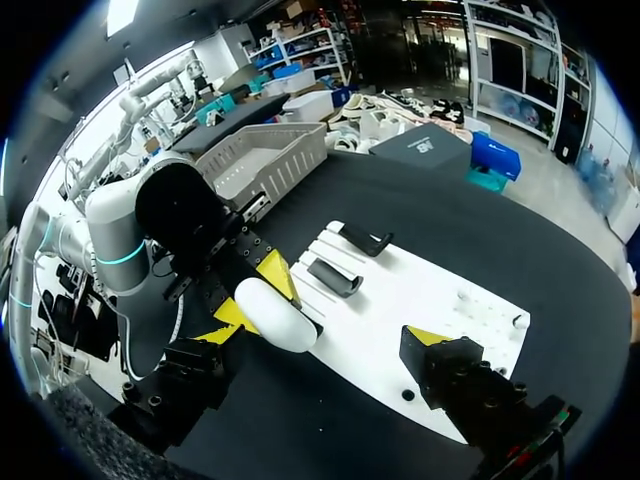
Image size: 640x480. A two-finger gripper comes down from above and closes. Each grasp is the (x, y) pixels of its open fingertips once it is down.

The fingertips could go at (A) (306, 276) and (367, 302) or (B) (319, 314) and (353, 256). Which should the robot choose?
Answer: A

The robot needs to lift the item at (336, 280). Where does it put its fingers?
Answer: [[305, 279], [372, 289]]

